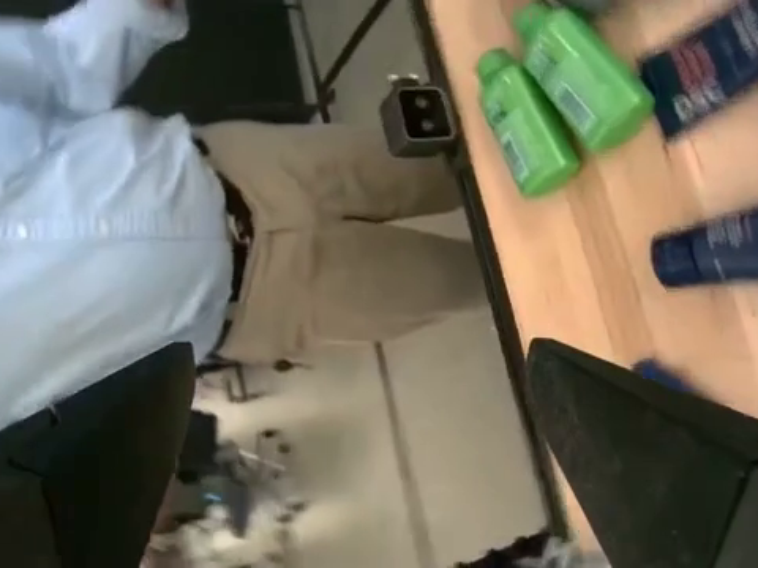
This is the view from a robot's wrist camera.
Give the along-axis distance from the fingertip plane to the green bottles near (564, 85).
Approximately 19.6 cm.
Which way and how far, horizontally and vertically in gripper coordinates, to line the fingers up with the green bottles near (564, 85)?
The gripper should go 11.8 cm right and 5.7 cm up.
